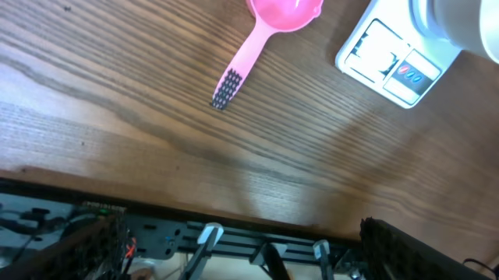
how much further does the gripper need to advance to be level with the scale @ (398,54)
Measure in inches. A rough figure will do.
9 inches
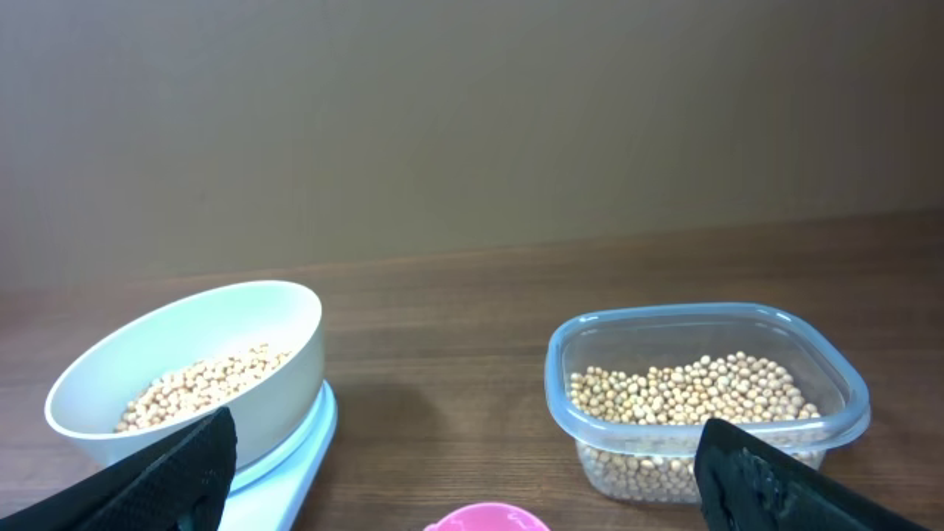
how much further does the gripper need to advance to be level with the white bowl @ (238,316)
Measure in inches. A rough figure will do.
10 inches
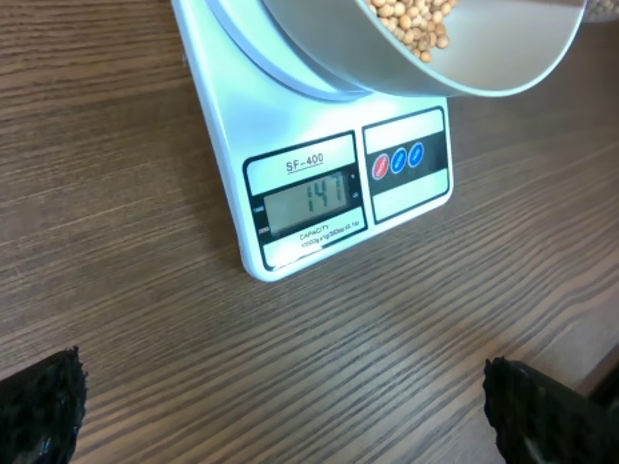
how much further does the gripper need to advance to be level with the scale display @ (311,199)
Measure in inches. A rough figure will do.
5 inches
